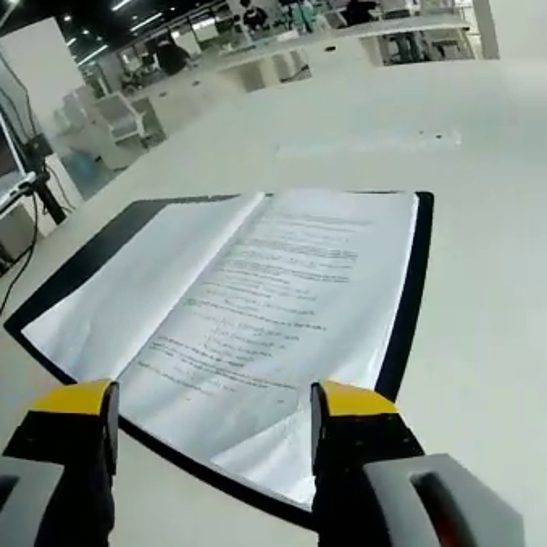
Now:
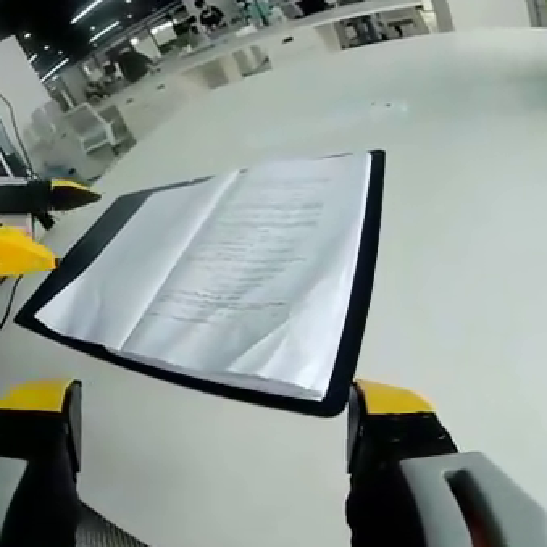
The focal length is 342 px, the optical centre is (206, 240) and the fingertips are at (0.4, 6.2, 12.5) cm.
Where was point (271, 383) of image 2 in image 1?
[261, 488]
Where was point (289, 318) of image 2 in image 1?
[297, 411]
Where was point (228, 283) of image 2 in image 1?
[232, 343]
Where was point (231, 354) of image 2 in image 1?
[222, 441]
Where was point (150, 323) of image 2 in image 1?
[136, 375]
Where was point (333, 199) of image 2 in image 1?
[370, 249]
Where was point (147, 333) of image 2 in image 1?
[131, 387]
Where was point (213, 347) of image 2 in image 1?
[203, 426]
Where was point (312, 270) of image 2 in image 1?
[334, 345]
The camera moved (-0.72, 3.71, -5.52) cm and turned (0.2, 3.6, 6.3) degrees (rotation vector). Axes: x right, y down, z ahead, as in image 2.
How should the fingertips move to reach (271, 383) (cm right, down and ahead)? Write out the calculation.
Same point in image 1: (261, 488)
Lens distortion: too large to triangulate
Depth by eye ≈ 20.1 cm
Right of the camera ≈ 4.2 cm
Down from the camera ≈ 9.1 cm
From the fingertips = (right, down, depth) − fingertips = (4.2, 9.1, 20.1) − (0.4, 6.2, 12.5) = (3.8, 2.9, 7.6) cm
Is that point where the fingertips would close? no
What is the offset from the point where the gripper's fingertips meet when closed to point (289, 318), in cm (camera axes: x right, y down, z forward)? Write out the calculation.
Same point in image 1: (297, 411)
Lens distortion: too large to triangulate
Depth by eye ≈ 23.0 cm
Right of the camera ≈ 5.8 cm
Down from the camera ≈ 5.5 cm
From the fingertips = (right, down, depth) − fingertips = (5.8, 5.5, 23.0) − (0.4, 6.2, 12.5) = (5.4, -0.7, 10.5) cm
Is that point where the fingertips would close? no
